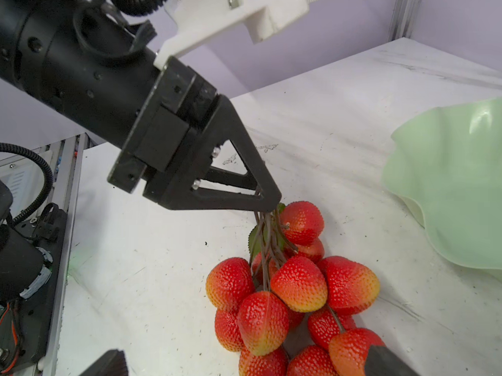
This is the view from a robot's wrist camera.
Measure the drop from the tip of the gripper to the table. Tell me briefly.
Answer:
The tool tip's height over the table is 0.137 meters.
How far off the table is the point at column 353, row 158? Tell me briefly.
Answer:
Relative to the table, the height of the point at column 353, row 158 is 0.000 meters.
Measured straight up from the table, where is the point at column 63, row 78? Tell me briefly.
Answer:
Relative to the table, the height of the point at column 63, row 78 is 0.201 meters.
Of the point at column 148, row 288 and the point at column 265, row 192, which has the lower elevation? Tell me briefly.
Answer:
The one that's lower is the point at column 148, row 288.
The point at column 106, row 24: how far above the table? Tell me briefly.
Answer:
The point at column 106, row 24 is 0.212 meters above the table.
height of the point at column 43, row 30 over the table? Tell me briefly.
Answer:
The point at column 43, row 30 is 0.218 meters above the table.
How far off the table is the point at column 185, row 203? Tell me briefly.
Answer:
Relative to the table, the height of the point at column 185, row 203 is 0.136 meters.
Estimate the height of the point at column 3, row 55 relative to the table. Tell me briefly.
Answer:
Relative to the table, the height of the point at column 3, row 55 is 0.213 meters.
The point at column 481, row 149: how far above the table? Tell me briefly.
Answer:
Relative to the table, the height of the point at column 481, row 149 is 0.028 meters.
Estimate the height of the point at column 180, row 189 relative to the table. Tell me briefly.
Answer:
Relative to the table, the height of the point at column 180, row 189 is 0.145 meters.
